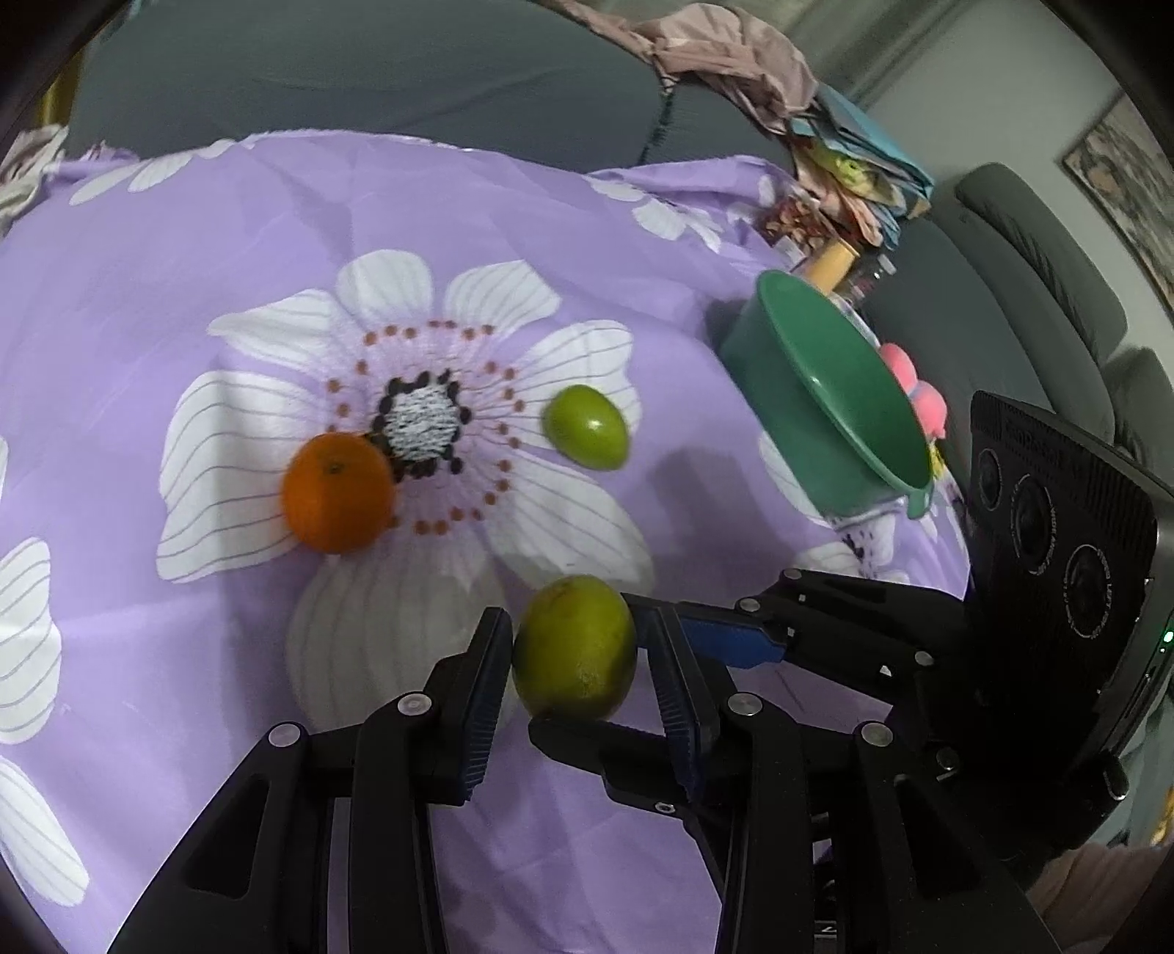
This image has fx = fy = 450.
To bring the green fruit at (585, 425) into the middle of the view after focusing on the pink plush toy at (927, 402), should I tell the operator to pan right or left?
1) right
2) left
2
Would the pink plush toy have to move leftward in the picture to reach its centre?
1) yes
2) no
1
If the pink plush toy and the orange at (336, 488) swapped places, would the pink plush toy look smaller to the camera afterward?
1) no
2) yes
1
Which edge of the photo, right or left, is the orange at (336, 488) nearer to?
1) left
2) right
1
